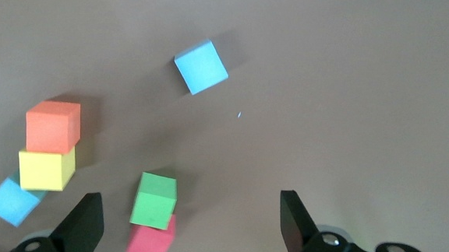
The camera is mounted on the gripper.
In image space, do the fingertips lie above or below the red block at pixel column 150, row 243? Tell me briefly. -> In the picture, the fingertips are above the red block at pixel column 150, row 243.
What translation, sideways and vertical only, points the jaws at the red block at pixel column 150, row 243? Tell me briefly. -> That's 8.9 centimeters left and 24.0 centimeters down.
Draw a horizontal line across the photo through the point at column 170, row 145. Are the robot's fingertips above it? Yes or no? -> No.
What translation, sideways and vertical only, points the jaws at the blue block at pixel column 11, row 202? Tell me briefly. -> That's 29.3 centimeters left and 15.0 centimeters down.
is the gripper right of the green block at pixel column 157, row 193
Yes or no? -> Yes
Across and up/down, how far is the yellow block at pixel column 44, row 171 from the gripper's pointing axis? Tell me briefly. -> It's 23.9 centimeters left and 10.0 centimeters down.
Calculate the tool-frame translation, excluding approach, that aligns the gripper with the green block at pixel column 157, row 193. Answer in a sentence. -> It's 7.4 centimeters left and 14.8 centimeters down in the gripper's frame.
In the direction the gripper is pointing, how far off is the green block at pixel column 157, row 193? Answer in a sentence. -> The green block at pixel column 157, row 193 is 30.9 centimeters ahead.
